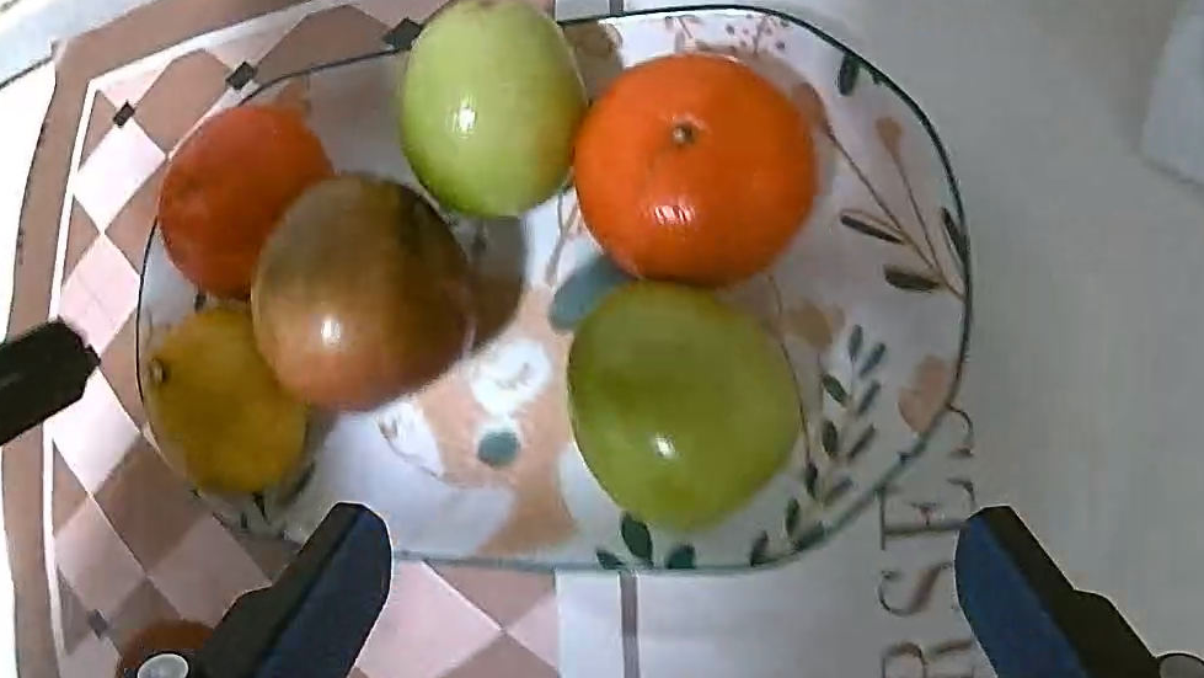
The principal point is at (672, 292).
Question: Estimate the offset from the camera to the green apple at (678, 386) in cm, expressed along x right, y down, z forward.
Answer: (0.2, 1.9, 16.7)

